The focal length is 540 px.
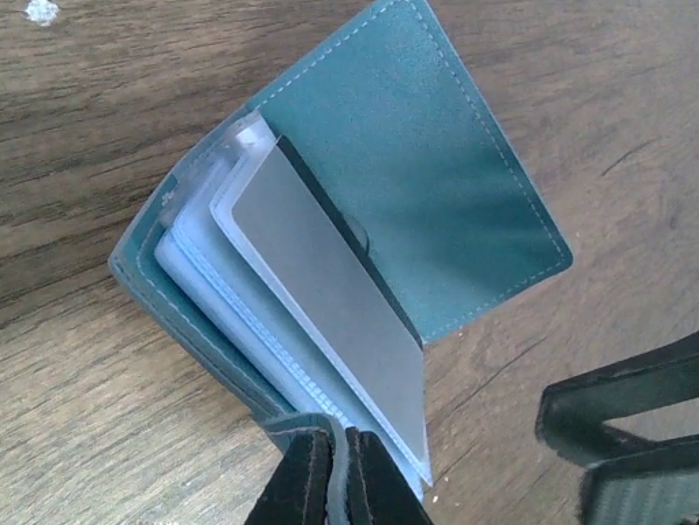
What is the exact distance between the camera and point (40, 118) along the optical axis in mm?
133

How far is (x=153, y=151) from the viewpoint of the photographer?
0.15 meters

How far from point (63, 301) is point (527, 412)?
0.20 metres

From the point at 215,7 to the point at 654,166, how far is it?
0.29m

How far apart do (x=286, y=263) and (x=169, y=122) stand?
0.06 metres

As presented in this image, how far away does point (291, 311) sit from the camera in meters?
0.12

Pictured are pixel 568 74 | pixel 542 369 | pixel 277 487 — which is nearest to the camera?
pixel 277 487

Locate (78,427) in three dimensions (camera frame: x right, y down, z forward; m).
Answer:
(-0.071, 0.043, 0.136)

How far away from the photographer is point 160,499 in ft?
0.48

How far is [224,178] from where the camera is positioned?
4.90 inches

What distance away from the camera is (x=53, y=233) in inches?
5.28

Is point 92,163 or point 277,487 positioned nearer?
point 277,487

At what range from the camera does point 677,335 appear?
13.78 inches

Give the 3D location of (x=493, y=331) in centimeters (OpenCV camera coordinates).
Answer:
(6.3, 3.1, 23.8)

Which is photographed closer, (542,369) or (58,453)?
(58,453)

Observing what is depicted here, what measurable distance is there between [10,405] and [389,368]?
9.7 cm

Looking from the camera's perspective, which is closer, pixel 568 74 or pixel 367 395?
pixel 367 395

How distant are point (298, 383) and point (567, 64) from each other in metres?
0.24

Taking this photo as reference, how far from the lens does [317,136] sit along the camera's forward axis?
6.25 inches

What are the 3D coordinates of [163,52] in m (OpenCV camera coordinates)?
(-0.054, -0.060, 0.153)

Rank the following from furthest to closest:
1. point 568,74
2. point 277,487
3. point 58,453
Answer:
point 568,74, point 58,453, point 277,487

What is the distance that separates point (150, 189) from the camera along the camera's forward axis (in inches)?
5.88

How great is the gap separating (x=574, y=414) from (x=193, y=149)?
119 mm
